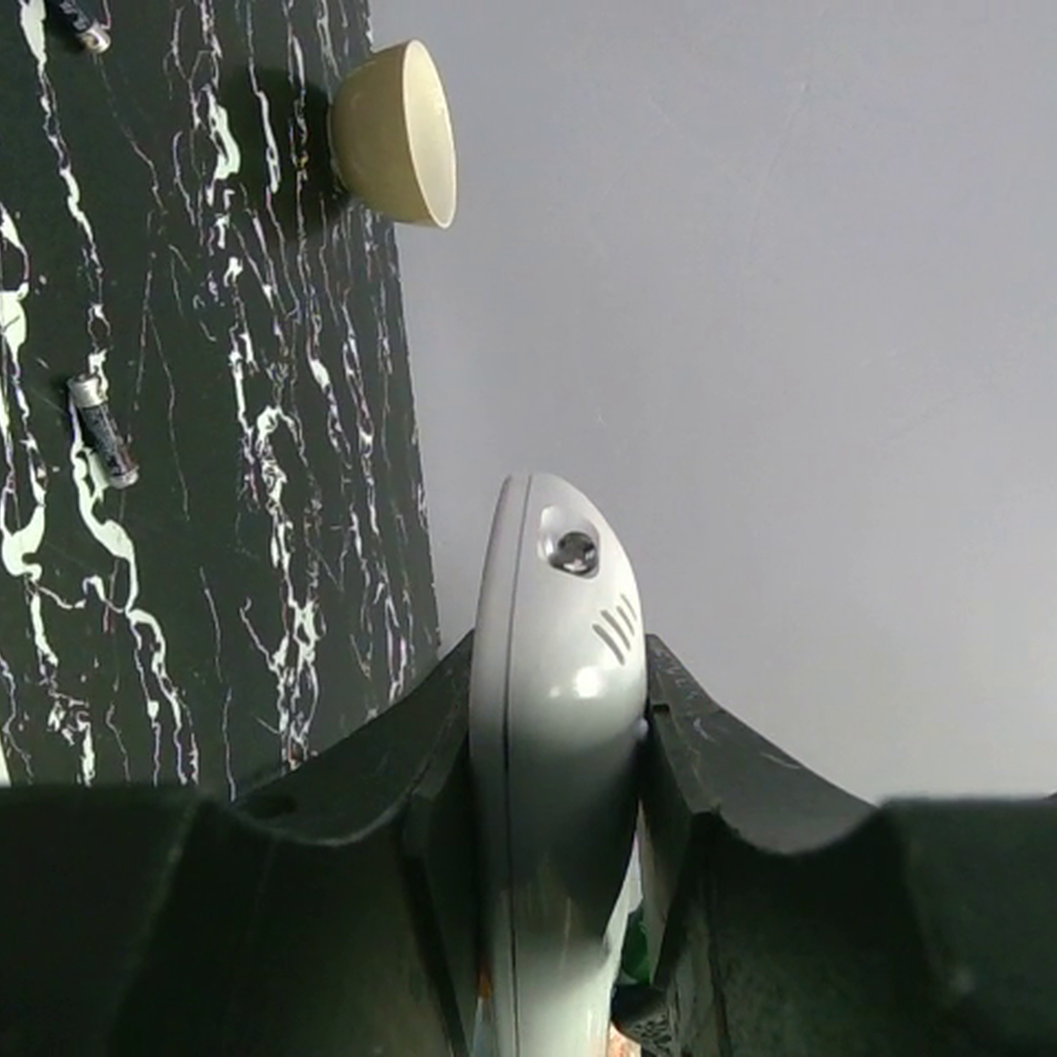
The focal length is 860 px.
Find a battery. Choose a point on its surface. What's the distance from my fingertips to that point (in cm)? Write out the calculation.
Where the fingertips would meet: pixel (562, 648), depth ~ 14.9 cm
Battery: pixel (89, 390), depth ~ 30.2 cm
Forward = object depth - fingertip depth = 30.2 - 14.9 = 15.3 cm
Right of the fingertips ~ -17.0 cm
Down from the fingertips ~ -7.1 cm
Distance = sqrt(forward**2 + right**2 + down**2) = sqrt(15.3**2 + (-17.0)**2 + (-7.1)**2) = 23.9 cm
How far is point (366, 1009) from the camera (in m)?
0.06
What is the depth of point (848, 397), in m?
0.72
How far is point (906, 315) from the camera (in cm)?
70.6
